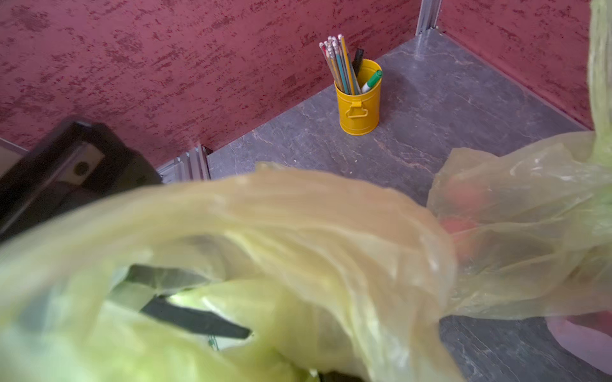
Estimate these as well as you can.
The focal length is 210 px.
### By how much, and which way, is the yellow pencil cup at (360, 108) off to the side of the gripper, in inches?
4.4 inches to the right.

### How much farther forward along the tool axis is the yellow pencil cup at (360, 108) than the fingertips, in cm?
38.5 centimetres.

